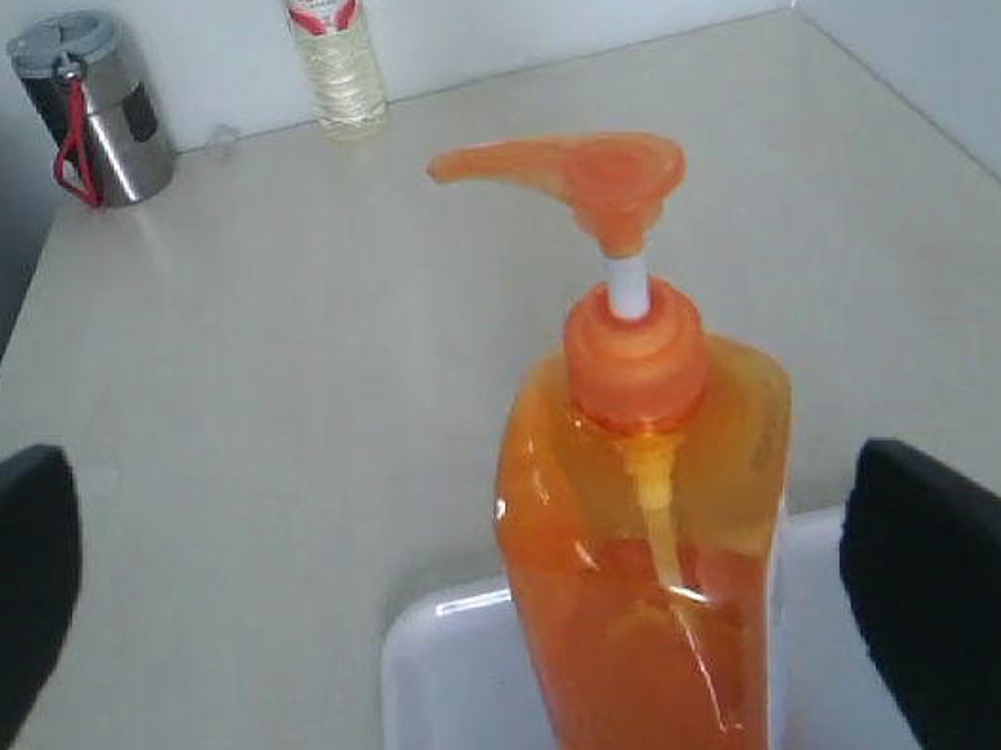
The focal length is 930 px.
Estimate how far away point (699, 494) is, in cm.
23.5
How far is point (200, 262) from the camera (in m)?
0.726
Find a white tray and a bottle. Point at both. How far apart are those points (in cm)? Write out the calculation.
White tray: at (460, 692), depth: about 41.8 cm
Bottle: at (641, 479), depth: about 23.8 cm
Difference in the image plane: about 14.5 cm
Depth difference = 41.8 - 23.8 = 18.0 cm
Total distance = sqrt(difference in the image plane^2 + depth difference^2) = sqrt(14.5^2 + 18.0^2) = 23.1 cm
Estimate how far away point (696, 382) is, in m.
0.235
